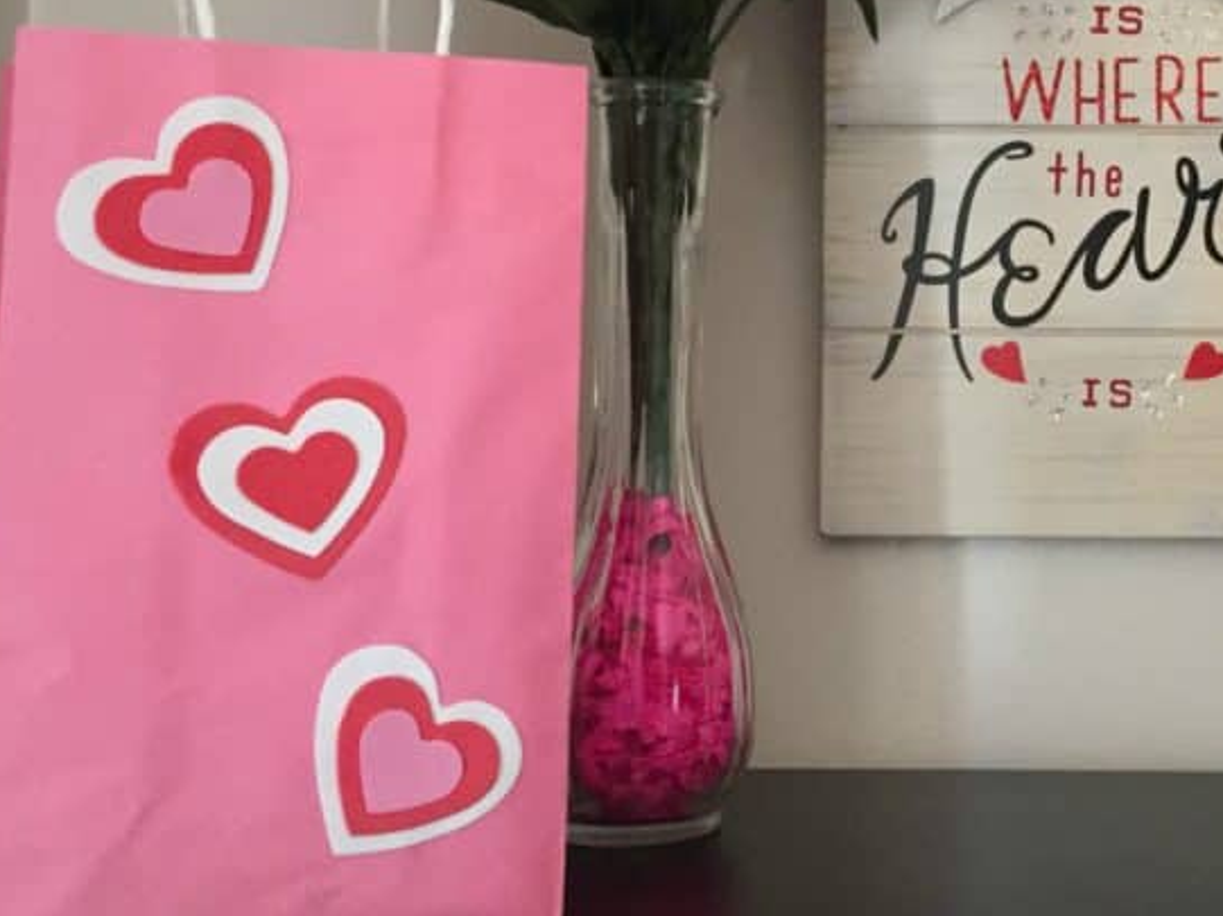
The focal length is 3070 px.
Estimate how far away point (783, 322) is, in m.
0.99
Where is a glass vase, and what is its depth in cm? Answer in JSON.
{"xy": [652, 496], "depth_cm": 87.6}
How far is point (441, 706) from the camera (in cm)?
76.1
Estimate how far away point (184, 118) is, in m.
0.74
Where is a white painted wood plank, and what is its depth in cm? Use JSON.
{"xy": [1104, 453], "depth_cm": 97.2}
